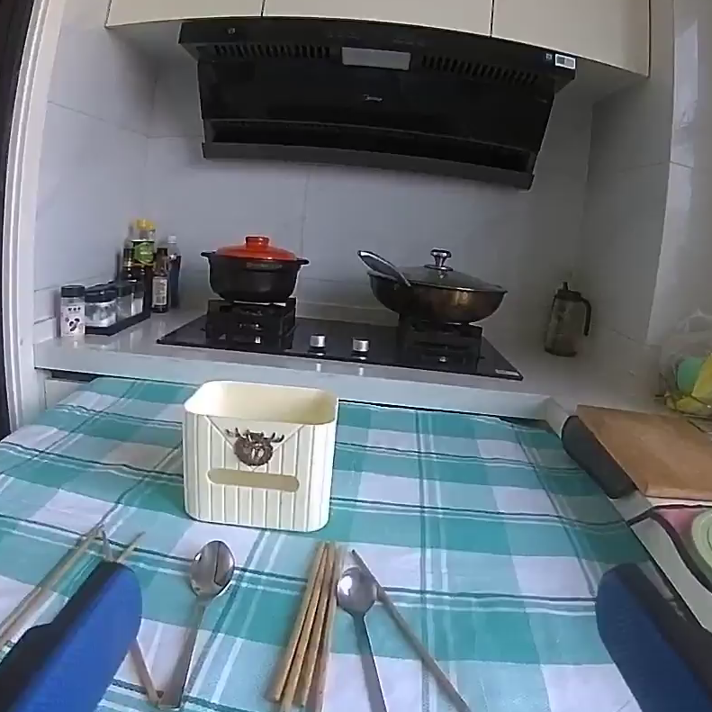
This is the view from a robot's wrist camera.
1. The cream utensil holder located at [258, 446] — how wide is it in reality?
About 15.4 cm.
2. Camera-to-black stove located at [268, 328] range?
About 119.4 cm.
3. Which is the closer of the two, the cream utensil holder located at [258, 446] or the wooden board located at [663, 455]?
The cream utensil holder.
